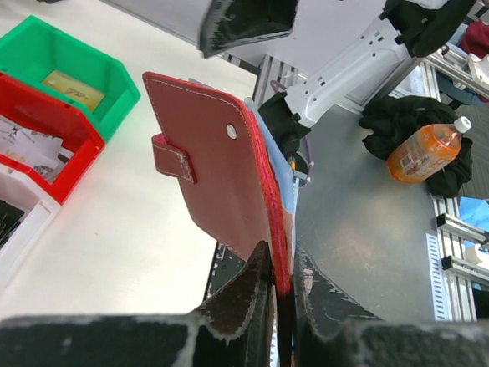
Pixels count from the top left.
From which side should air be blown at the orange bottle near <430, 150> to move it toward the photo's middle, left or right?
right

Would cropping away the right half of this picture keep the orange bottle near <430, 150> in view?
no

